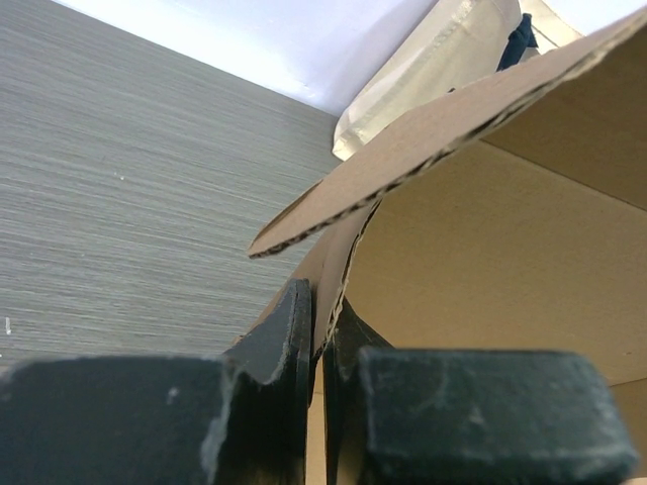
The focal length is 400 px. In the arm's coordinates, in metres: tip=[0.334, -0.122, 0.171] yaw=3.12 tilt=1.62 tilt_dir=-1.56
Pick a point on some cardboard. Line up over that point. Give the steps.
Cardboard: at (506, 243)
Going straight down, the gripper lands at: (199, 422)
Offset right in the picture: about 0.074 m
Offset up in the picture: about 0.029 m
Picture right, in the arm's axes = (cos(yaw), sin(yaw)) = (cos(3.12), sin(3.12)) = (-1.000, 0.022)
Picture up, in the arm's axes = (-sin(yaw), cos(yaw)) = (-0.022, -1.000)
Move = offset right * picture right + offset up * picture up = 0.074 * (-1.000, 0.022) + 0.029 * (-0.022, -1.000) = (-0.075, -0.027) m
New position = tip + move = (0.334, -0.122) + (-0.075, -0.027) = (0.259, -0.149) m
Distance to move = sqrt((-0.075)^2 + (-0.027)^2) = 0.080 m
Lined up before the move (within 0.02 m)? 0.080 >= 0.02, so no
